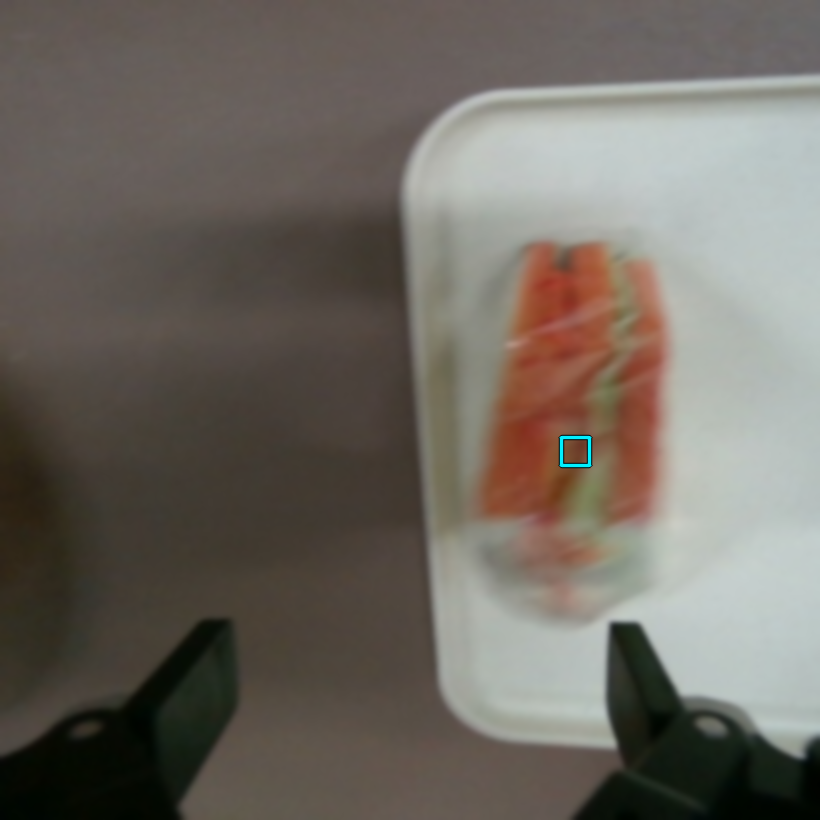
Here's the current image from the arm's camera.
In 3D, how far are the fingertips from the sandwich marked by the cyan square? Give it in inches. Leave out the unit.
4

